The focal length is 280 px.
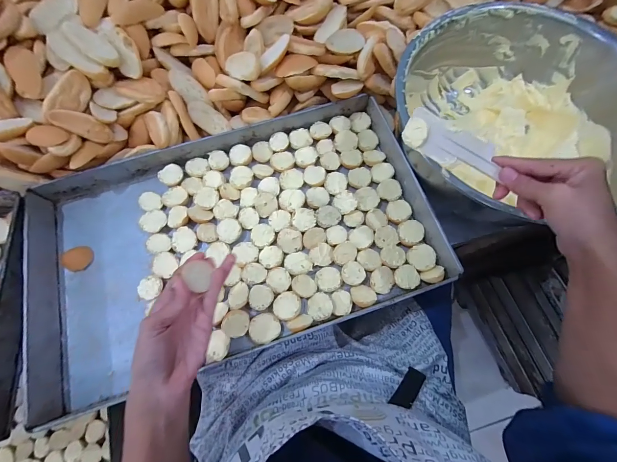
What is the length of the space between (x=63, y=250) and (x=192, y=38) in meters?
0.426

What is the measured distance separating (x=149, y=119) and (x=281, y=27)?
0.922 ft

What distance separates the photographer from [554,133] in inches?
20.48

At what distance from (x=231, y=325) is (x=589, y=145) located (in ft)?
2.188

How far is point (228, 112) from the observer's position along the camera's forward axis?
525mm

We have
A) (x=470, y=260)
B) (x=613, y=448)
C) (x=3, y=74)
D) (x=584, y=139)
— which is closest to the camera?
(x=613, y=448)

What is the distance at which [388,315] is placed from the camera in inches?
19.94

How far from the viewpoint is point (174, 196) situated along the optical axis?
498mm

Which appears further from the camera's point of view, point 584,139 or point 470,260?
point 470,260

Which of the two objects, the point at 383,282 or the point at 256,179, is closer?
the point at 383,282

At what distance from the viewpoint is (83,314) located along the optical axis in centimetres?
45.8

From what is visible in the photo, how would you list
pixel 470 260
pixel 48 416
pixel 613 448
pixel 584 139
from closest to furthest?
1. pixel 613 448
2. pixel 48 416
3. pixel 584 139
4. pixel 470 260

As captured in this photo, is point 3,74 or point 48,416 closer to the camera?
point 48,416

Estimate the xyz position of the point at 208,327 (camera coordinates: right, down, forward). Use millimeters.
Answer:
(-113, 109, 320)

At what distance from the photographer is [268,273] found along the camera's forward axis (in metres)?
0.458

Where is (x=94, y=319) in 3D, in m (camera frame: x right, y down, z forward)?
(-0.347, 0.144, 0.458)

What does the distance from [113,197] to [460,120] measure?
0.679 metres

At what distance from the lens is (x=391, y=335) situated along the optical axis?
0.482 m

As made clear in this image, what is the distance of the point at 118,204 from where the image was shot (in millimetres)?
509

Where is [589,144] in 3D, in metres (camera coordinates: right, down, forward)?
(0.483, -0.149, 0.484)

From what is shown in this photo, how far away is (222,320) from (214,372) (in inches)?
3.66

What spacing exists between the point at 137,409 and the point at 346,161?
455mm

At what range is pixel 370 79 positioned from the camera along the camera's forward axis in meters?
0.521
